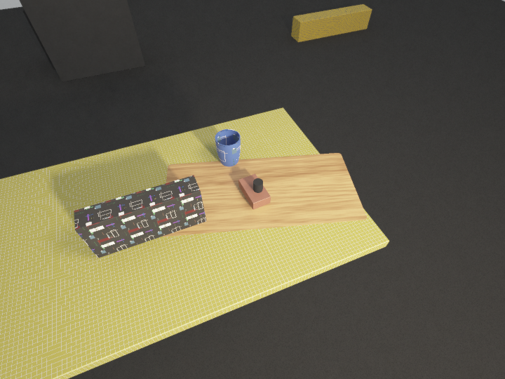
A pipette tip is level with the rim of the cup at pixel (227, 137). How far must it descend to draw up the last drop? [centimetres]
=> 7.8 cm.
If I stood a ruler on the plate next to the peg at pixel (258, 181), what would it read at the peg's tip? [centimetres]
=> 2.7 cm.
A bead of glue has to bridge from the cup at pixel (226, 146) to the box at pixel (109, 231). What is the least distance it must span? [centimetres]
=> 13.9 cm.
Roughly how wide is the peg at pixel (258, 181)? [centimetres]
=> 2.4 cm.
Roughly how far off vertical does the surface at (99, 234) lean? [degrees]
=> 0 deg.
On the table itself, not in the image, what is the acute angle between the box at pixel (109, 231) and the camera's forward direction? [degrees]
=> 67 deg.
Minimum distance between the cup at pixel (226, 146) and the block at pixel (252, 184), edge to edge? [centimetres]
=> 6.7 cm.
